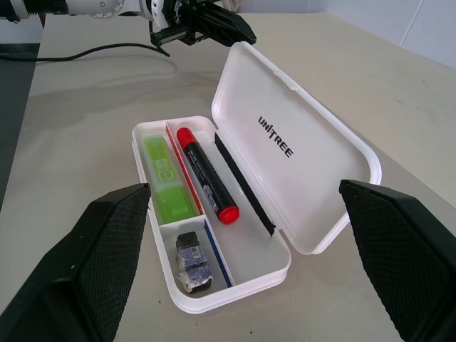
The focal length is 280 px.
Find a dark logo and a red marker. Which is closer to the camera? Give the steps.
Dark logo: pixel (268, 126), depth ≈ 24.6 cm
Red marker: pixel (224, 206), depth ≈ 22.3 cm
Compare the depths: 22.3 < 24.6
Closer to the camera: red marker
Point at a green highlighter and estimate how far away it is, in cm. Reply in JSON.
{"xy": [173, 204], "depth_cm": 22.5}
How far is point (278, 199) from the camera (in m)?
0.234
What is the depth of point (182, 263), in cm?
18.8
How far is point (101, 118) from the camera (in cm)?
34.1
